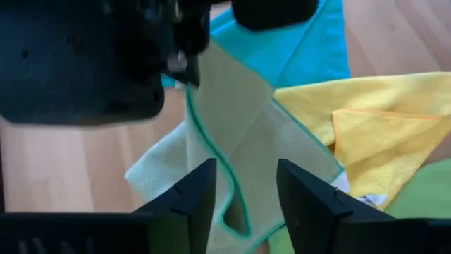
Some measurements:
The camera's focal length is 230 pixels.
What lateral correction lines the TCP up with the olive towel @ [264, 151]?
3.6 centimetres to the right
what depth is the olive towel @ [264, 151] at
28.6 centimetres
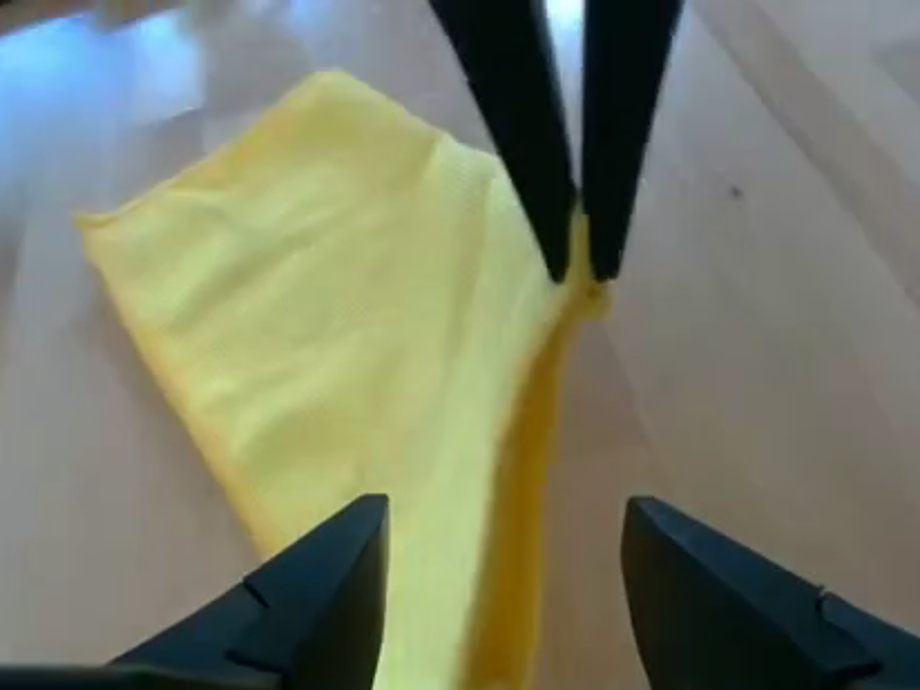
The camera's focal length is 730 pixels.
What lateral correction lines the TCP up with the yellow microfiber towel @ [329, 336]?
5.4 centimetres to the left
what depth is the yellow microfiber towel @ [329, 336] at
26.5 centimetres
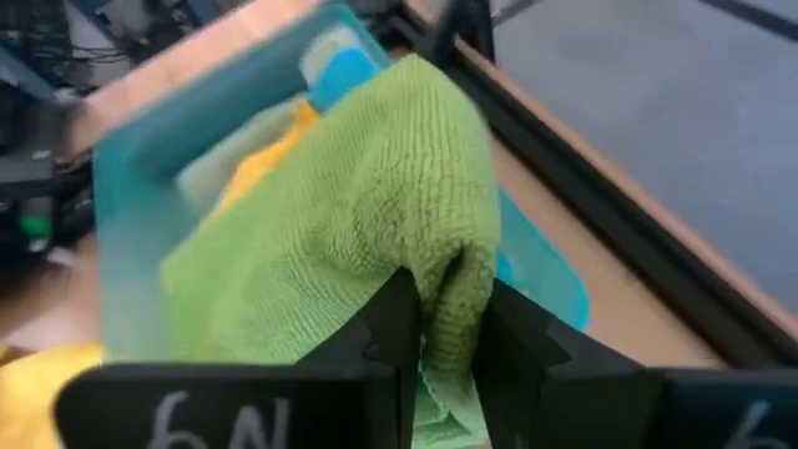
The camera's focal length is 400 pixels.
What lateral correction lines the TCP up with the bright green towel @ [362, 213]?
2.0 centimetres to the left
what depth is the bright green towel @ [362, 213] at
11.7 centimetres
